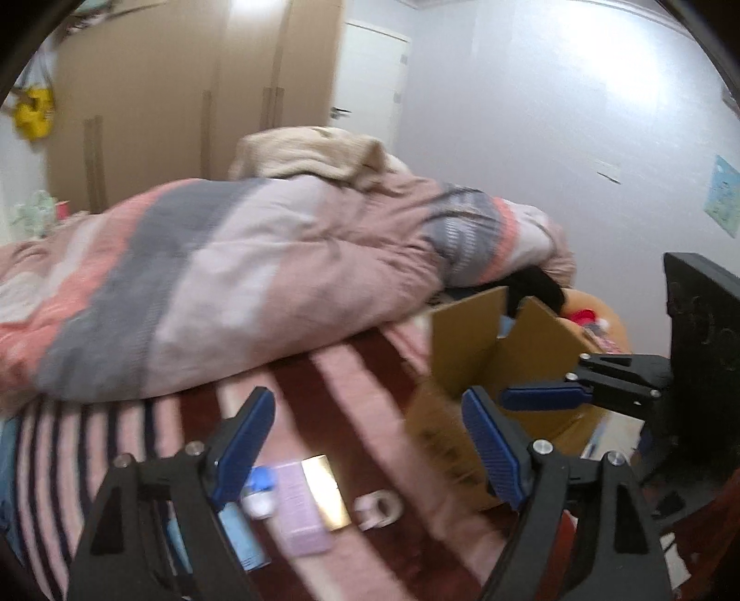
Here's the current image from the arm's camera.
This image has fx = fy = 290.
<question>For this image, determine the depth of the point at (291, 169). [m] Answer in JSON.</question>
<answer>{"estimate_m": 0.60}</answer>
<question>Depth-wise, the point at (173, 153) or the point at (391, 135): which comes first? Answer in JSON.</question>
<answer>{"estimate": "point at (173, 153)"}</answer>
<question>What's the depth to the point at (357, 108) (m)? Answer in JSON.</question>
<answer>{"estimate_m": 2.21}</answer>
